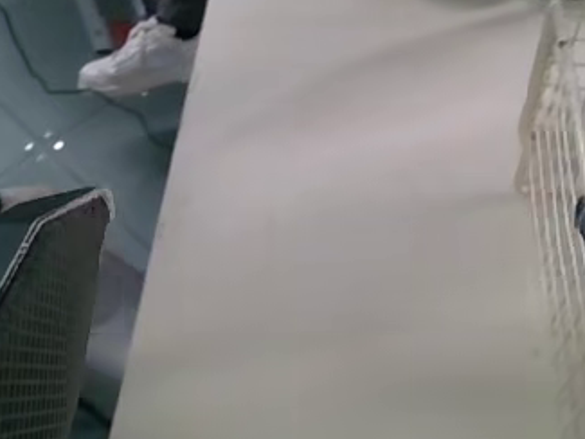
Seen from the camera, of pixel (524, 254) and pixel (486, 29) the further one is pixel (486, 29).
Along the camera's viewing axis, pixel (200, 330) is 29 cm out.
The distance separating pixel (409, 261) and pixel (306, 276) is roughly 4 cm.
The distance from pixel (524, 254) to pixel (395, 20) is 17 cm.
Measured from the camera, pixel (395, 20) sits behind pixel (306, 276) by 10 cm.
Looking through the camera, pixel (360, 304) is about 29 cm away.
